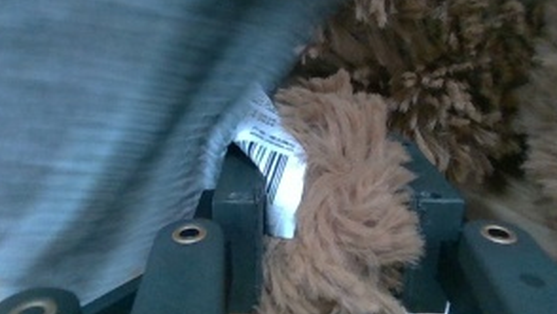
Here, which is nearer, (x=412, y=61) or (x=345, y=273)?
(x=345, y=273)

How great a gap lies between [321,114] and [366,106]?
1.1 cm

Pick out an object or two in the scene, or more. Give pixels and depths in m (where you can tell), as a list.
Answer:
- white barcode label [269,165]: 0.082 m
- grey cloth [44,59]

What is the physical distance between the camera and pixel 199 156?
0.308ft

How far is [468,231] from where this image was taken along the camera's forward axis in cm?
6.9

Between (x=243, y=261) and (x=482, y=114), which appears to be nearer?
(x=243, y=261)

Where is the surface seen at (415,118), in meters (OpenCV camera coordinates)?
(0.036, -0.010, 0.108)

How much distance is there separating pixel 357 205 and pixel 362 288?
1.5 centimetres

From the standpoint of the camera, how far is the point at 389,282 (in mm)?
75

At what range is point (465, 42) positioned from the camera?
98 millimetres

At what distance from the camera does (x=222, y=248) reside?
2.53 inches

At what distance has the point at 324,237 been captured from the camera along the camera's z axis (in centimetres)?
7.7

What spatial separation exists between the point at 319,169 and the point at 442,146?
0.144 feet

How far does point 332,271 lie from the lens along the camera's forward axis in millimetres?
72

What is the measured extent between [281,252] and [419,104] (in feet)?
0.181

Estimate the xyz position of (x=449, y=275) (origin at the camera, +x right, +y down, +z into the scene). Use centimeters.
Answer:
(3.0, 2.1, 7.3)

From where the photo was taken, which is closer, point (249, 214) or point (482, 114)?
point (249, 214)

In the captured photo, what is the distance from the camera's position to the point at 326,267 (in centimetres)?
7.3
